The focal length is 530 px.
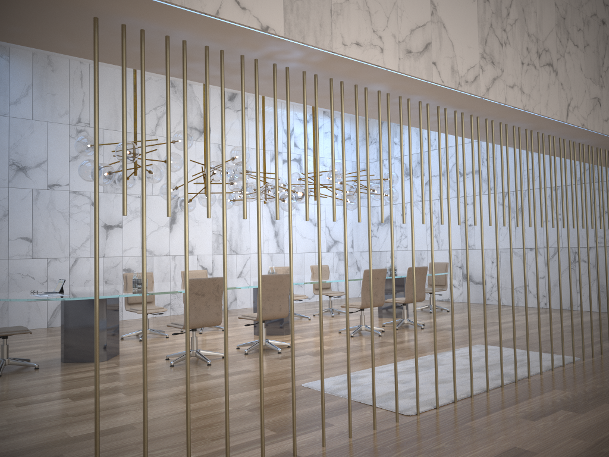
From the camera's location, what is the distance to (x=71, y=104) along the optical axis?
9946 mm

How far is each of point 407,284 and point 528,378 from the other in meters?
3.40

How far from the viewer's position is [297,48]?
3.21 metres

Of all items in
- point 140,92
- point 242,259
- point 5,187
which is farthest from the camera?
point 242,259

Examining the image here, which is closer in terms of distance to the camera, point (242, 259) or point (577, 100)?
point (577, 100)

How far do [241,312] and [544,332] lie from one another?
6101 mm

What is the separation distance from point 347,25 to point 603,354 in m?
5.06

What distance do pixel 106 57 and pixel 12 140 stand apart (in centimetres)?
719

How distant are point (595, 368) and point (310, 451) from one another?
12.0ft

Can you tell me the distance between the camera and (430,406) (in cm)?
419

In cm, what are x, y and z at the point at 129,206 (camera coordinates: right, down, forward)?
(-350, -45, 1057)

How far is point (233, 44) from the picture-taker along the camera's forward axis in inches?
123

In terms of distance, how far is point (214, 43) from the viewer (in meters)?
3.11

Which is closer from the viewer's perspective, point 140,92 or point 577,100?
point 577,100

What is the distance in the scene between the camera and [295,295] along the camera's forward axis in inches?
390

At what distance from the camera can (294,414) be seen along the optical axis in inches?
129

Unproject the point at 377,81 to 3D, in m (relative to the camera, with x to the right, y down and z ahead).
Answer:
(0.54, -1.08, 3.87)

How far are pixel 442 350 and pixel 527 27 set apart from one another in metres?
3.81

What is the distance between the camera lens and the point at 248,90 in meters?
4.00

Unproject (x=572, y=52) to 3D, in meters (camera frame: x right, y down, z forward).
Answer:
(2.75, -1.80, 5.41)

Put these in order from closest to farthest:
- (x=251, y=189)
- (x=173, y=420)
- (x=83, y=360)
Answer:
(x=173, y=420) → (x=83, y=360) → (x=251, y=189)

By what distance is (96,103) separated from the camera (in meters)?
2.60
